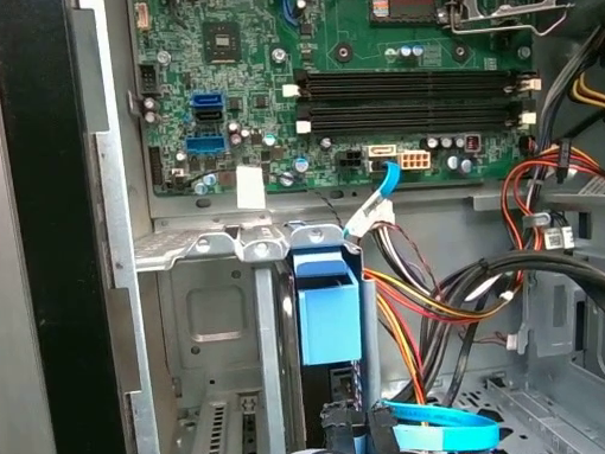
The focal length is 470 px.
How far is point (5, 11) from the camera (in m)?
0.117
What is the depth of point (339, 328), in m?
0.161
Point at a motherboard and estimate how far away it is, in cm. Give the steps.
Position in the image: (314, 76)
Edges: (138, 81), (532, 81)
Size in the image = 532 - 138 = 394 px
Real size ~ 23.6 cm
Depth = focal length * real size / size in the image = 470 * 23.6 / 394 = 28.2 cm
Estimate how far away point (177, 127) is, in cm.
27.6
